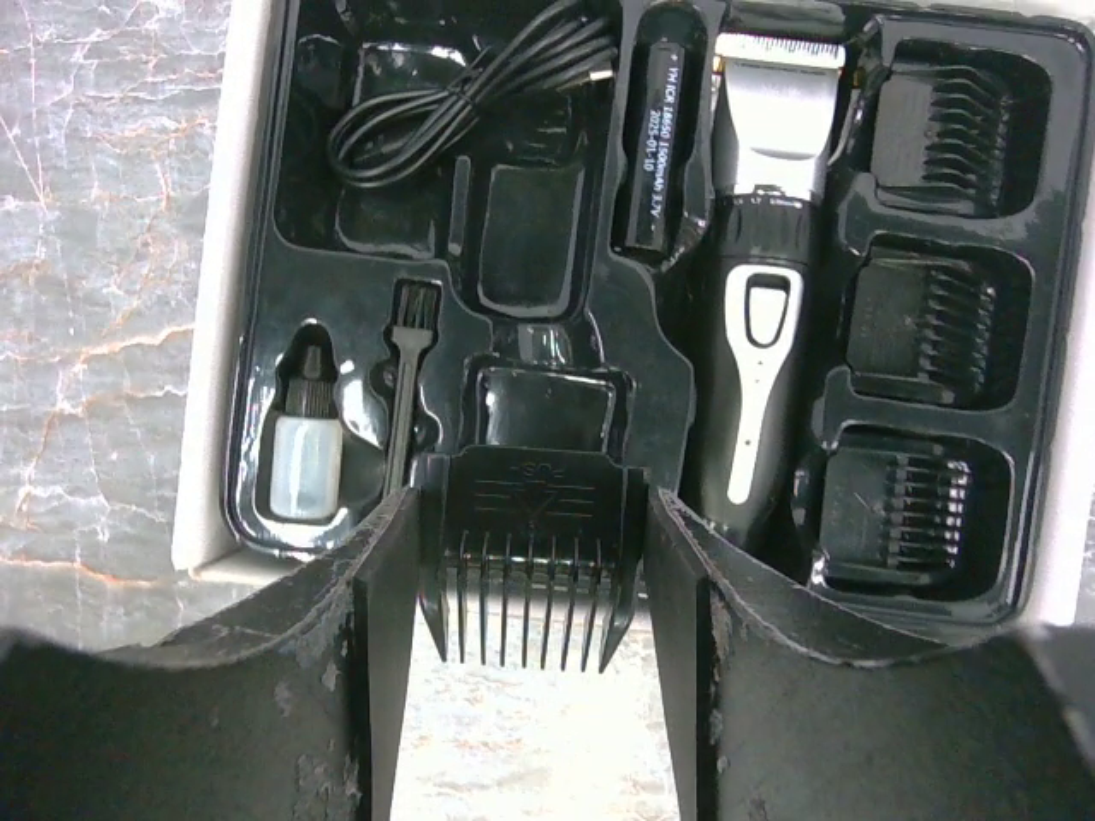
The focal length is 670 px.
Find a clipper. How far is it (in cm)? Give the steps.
Location: (777, 84)
Edges: (700, 286), (802, 297)
Apparent span = √((802 - 700)² + (297 - 286)²) = 103 px
Real span ≈ 3.2 cm
Distance from the camera = focal length · real span / apparent span = 670 · 3.2 / 103 = 20.8 cm
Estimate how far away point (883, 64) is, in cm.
20.8
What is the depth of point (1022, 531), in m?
0.207
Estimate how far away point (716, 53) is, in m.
0.215
